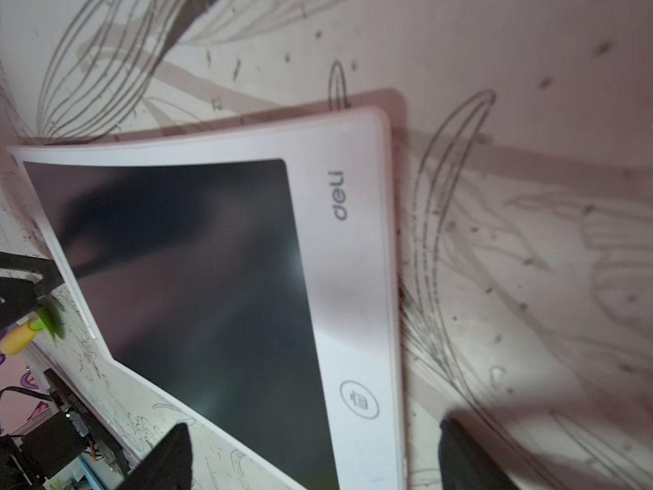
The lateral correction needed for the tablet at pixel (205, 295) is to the left.
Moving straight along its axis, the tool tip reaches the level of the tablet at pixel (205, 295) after 5.6 centimeters.
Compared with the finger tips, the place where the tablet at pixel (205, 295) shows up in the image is higher.
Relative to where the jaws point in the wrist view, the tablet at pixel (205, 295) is 0.9 centimeters up.
